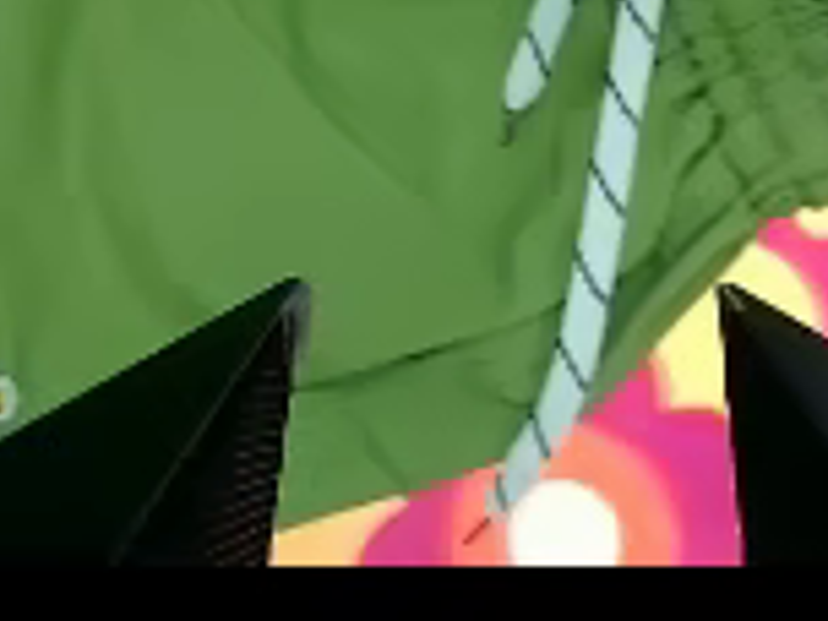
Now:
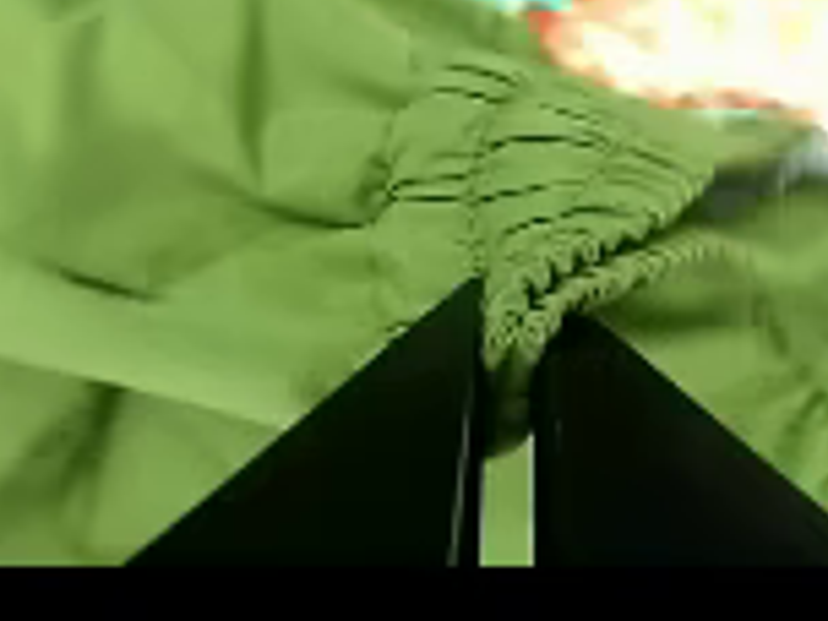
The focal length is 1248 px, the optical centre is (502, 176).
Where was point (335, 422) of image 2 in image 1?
on the gripper
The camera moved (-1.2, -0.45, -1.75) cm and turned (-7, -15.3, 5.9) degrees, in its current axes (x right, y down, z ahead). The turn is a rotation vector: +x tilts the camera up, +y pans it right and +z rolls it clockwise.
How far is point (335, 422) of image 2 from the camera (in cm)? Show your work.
Match in image 1: it moves with the camera, so can't triangulate
Depth by eye ≈ 12.5 cm
